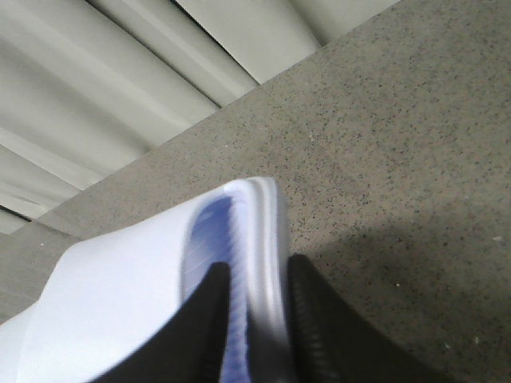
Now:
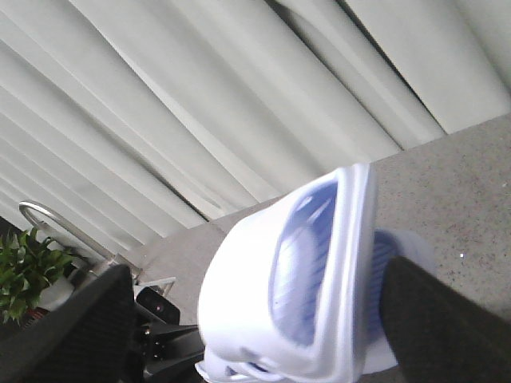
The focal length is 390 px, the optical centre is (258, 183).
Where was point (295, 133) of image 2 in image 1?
[97, 102]
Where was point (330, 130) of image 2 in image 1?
[135, 94]
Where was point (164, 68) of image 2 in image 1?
out of view
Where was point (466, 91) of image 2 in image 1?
[265, 32]
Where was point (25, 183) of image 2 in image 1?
out of view
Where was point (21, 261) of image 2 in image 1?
out of view
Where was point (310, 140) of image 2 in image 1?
[117, 108]
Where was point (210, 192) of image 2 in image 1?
[16, 189]
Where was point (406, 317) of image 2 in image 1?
on the gripper
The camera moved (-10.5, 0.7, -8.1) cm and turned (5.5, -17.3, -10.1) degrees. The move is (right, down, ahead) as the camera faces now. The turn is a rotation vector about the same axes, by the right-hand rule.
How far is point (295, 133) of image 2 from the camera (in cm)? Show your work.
Match in image 1: (97, 102)
Lens distortion: small
With the camera's turn undone = (97, 102) rotated by (-5.5, 17.3, 10.1) degrees = (236, 130)
Parallax in x = 236 - 295 = -59 px
Pixels from centre = 236 - 258 = -22 px
Depth = (focal length * move right - pixels from centre * move ahead) / parallax = (390 * (-10.5) - (-22) * (-8.1)) / (-59) = (-4095 - 178.2) / (-59) = -4273.2 / (-59) = 72.4 cm
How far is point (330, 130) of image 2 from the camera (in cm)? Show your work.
Match in image 1: (135, 94)
Lens distortion: small
With the camera's turn undone = (135, 94) rotated by (-5.5, 17.3, 10.1) degrees = (270, 127)
Parallax in x = 270 - 330 = -60 px
Pixels from centre = 270 - 258 = 12 px
Depth = (focal length * move right - pixels from centre * move ahead) / parallax = (390 * (-10.5) - 12 * (-8.1)) / (-60) = (-4095 - (-97.2)) / (-60) = -3997.8 / (-60) = 66.6 cm
